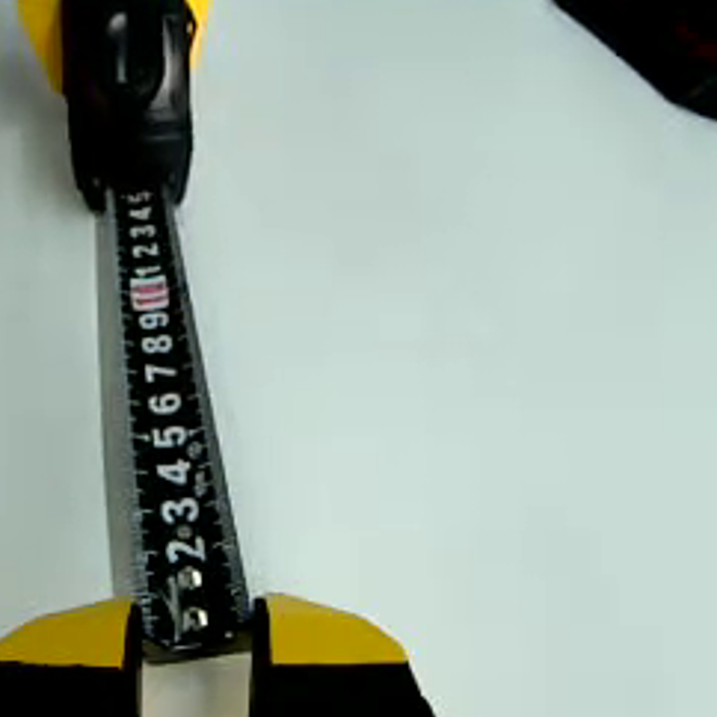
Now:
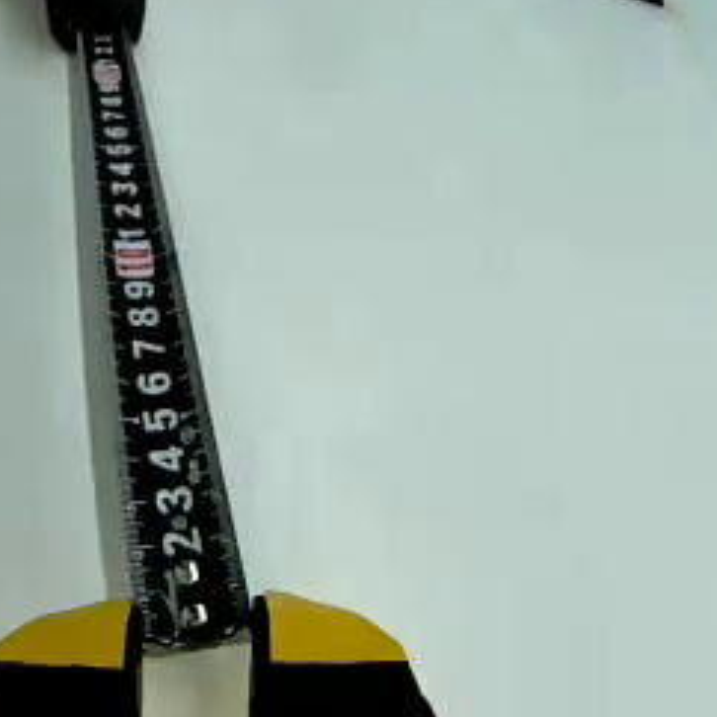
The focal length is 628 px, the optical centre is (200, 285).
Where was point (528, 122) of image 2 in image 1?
[628, 298]
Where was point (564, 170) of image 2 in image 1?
[668, 358]
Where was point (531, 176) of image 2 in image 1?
[636, 371]
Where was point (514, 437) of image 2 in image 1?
[611, 713]
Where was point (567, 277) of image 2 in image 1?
[675, 502]
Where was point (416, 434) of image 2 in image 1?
out of view
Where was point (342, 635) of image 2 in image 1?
on the gripper
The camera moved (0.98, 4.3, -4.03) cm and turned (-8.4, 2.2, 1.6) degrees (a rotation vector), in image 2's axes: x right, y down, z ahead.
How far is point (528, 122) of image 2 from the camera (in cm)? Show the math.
Same point in image 1: (628, 298)
Lens distortion: too large to triangulate
Depth ≈ 24.6 cm
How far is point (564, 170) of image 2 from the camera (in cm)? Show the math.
Same point in image 1: (668, 358)
Lens distortion: too large to triangulate
Depth ≈ 22.9 cm
